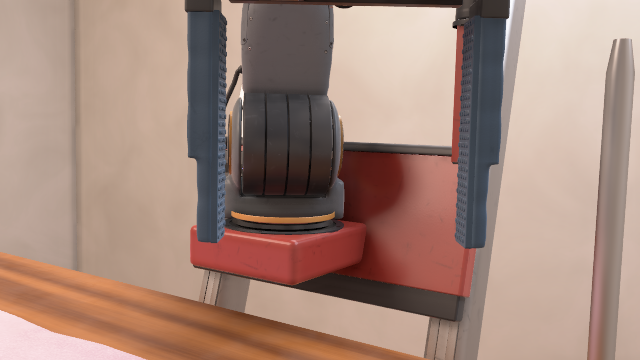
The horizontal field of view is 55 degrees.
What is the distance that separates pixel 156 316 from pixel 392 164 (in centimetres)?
35.5

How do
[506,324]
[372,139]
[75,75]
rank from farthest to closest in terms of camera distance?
[75,75]
[372,139]
[506,324]

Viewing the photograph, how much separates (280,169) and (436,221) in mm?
198

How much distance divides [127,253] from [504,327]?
6.268 feet

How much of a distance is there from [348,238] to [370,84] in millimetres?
1573

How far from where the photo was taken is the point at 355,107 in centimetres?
229.3

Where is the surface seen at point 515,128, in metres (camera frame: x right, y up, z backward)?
(0.631, 0.166, -1.966)

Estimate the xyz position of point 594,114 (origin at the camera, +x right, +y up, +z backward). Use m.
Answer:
(0.826, 0.197, -1.833)

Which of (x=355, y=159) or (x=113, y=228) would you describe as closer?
(x=355, y=159)

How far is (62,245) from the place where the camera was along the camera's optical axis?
127.75 inches

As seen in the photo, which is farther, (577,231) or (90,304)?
(577,231)

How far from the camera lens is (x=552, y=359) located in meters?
1.945

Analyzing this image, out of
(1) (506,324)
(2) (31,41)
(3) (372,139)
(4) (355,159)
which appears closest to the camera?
(4) (355,159)

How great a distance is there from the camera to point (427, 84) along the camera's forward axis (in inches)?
83.70

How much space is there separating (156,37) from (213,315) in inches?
92.38

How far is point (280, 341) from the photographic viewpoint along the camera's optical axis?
2.258ft

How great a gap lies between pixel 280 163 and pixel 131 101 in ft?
8.166

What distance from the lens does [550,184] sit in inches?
75.44

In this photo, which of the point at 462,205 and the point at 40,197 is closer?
the point at 462,205

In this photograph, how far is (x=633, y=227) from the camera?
1.793 metres

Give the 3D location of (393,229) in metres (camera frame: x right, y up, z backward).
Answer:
(0.092, -0.062, -0.760)

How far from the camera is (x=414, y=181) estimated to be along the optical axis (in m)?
0.759

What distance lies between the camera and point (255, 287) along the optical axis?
2622 mm
